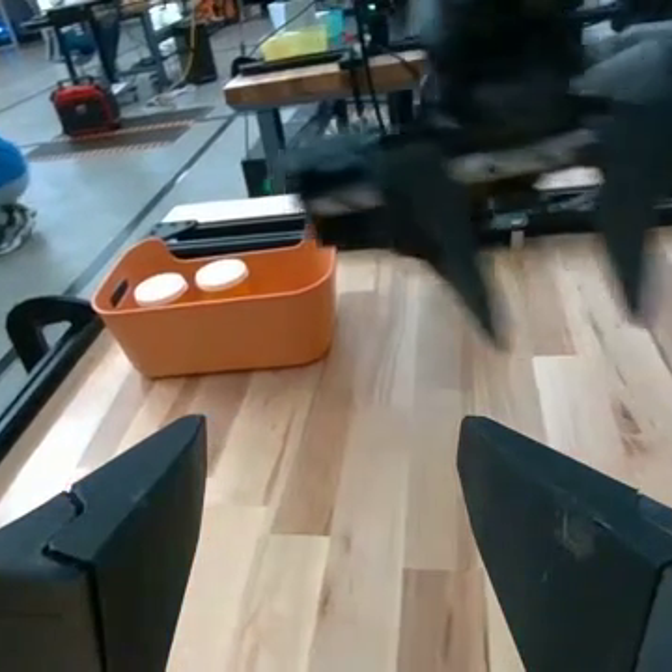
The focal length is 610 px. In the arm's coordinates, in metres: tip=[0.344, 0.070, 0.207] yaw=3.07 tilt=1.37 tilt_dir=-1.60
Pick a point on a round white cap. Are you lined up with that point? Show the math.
Round white cap: pixel (163, 288)
Where the gripper would land if it went straight down: below the image
Offset right in the image ≈ -0.150 m
Offset up in the image ≈ 0.386 m
Image right, in the arm's axes = (cos(yaw), sin(yaw)) = (cos(3.07), sin(3.07)) = (-0.997, 0.072)
Image up, in the arm's axes = (-sin(yaw), cos(yaw)) = (-0.072, -0.997)
Move = offset right × image right + offset up × image up = -0.150 × (-0.997, 0.072) + 0.386 × (-0.072, -0.997) = (0.122, -0.396) m
New position = tip + move = (0.344, 0.070) + (0.122, -0.396) = (0.466, -0.326) m
Distance to move = √(0.122² + (-0.396)²) = 0.414 m
Lined up (within 0.02 m)? 0.414 ≥ 0.02, so no
